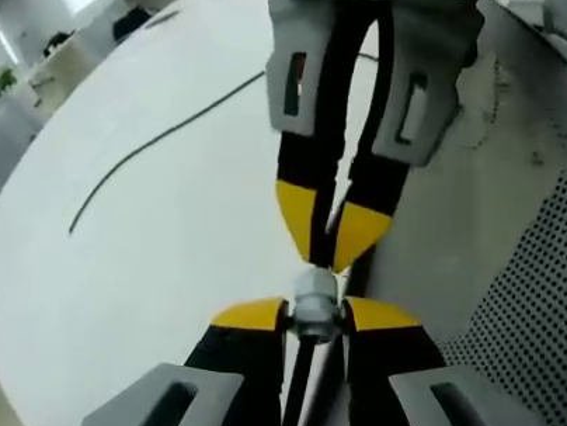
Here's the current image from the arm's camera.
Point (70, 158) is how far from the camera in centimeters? 59.9
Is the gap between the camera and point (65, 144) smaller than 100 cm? yes
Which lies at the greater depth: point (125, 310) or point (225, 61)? point (225, 61)
